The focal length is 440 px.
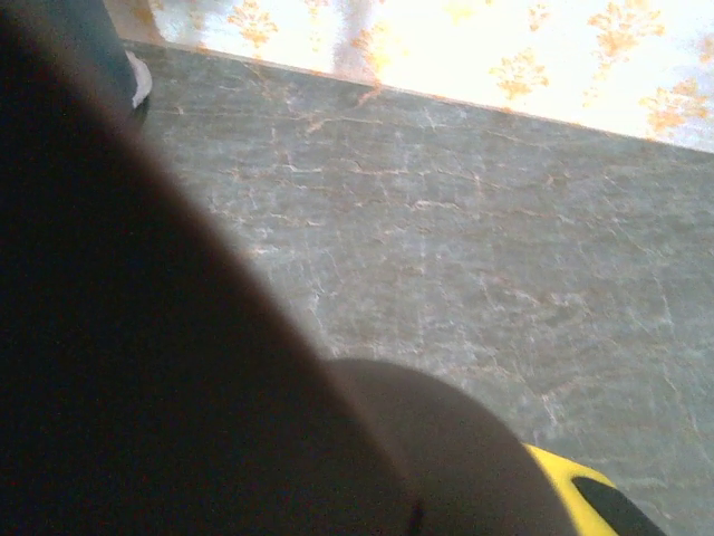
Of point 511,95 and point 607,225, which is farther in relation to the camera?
point 511,95

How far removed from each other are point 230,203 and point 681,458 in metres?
0.37

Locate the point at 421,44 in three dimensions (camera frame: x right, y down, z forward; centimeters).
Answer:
(5.9, -21.9, 43.2)

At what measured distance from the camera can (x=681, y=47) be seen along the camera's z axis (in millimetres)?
368

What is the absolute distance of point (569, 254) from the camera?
34.9cm

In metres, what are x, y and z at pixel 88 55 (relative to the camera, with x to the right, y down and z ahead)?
(-0.226, -0.173, 0.358)

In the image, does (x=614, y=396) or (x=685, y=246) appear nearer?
(x=614, y=396)

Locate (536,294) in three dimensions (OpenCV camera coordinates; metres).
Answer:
(0.131, 0.022, 0.327)

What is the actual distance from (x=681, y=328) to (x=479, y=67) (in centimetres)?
29.4

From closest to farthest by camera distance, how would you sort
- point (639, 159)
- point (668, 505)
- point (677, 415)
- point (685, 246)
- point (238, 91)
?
point (668, 505), point (677, 415), point (685, 246), point (639, 159), point (238, 91)

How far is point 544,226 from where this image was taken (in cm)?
36.6

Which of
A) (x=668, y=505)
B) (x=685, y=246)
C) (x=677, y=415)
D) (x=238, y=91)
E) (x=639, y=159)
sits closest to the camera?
(x=668, y=505)

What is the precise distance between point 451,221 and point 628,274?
14.4 cm

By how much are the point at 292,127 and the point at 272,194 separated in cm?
9.0

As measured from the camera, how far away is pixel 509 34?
40.0 centimetres

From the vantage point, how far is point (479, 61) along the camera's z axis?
0.43m

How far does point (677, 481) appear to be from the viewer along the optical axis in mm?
257

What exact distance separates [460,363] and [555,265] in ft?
0.39

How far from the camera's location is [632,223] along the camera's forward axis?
37.0cm

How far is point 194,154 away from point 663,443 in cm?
42.5

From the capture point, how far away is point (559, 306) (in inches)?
12.68

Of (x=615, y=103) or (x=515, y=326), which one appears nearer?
(x=515, y=326)

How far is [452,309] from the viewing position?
319mm
